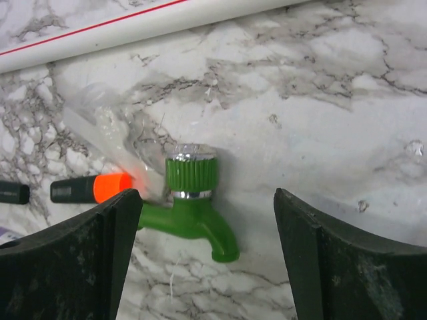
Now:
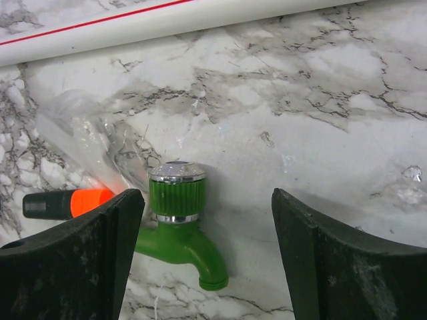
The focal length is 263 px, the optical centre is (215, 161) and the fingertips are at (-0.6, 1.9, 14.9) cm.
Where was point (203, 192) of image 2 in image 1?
[215, 170]
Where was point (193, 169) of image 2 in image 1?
[205, 148]
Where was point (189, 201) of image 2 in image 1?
[202, 177]
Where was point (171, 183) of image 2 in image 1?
[186, 160]
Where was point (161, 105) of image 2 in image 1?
[176, 94]
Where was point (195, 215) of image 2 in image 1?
[208, 192]
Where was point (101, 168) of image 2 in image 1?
[121, 154]
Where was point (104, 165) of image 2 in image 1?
[124, 150]
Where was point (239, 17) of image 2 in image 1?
[248, 9]
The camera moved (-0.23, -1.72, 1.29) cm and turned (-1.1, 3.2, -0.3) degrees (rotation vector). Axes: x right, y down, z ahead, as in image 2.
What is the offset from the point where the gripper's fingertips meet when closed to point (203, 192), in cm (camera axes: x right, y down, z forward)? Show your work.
Same point in image 1: (215, 170)
Lens distortion: small
With the camera's turn undone = (215, 170) rotated by (1.1, -3.2, 0.3) degrees = (200, 165)
Shift in y = 165 - 192 = -27 px
Pixels from centre = 165 - 161 = 4 px
Depth = (focal length * move down - pixels from centre * move ahead) / shift = (263 * (-1.72) - 4 * 1.29) / (-27) = (-452.36 - 5.16) / (-27) = -457.52 / (-27) = 16.9 cm
Right of the camera = (x - centre x) * depth / focal length = (203 - 215) * 16.9 / 263 = -0.8 cm
Down from the camera = (y - centre y) * depth / focal length = (192 - 161) * 16.9 / 263 = 2.0 cm
Offset = (right, down, depth) - fingertips = (-0.8, 2.0, 16.9) - (-0.6, 1.9, 14.9) = (-0.2, 0.1, 2.0) cm
Between the fingers? maybe
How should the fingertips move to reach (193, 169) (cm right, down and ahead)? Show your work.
Same point in image 1: (205, 148)
Lens distortion: small
With the camera's turn undone = (205, 148) rotated by (1.1, -3.2, 0.3) degrees = (190, 143)
Shift in y = 143 - 169 = -26 px
Pixels from centre = 143 - 161 = -18 px
Depth = (focal length * move down - pixels from centre * move ahead) / shift = (263 * (-1.72) - (-18) * 1.29) / (-26) = (-452.36 - (-23.22)) / (-26) = -429.14 / (-26) = 16.5 cm
Right of the camera = (x - centre x) * depth / focal length = (193 - 215) * 16.5 / 263 = -1.4 cm
Down from the camera = (y - centre y) * depth / focal length = (169 - 161) * 16.5 / 263 = 0.5 cm
Offset = (right, down, depth) - fingertips = (-1.4, 0.5, 16.5) - (-0.6, 1.9, 14.9) = (-0.8, -1.4, 1.6) cm
Between the fingers? no
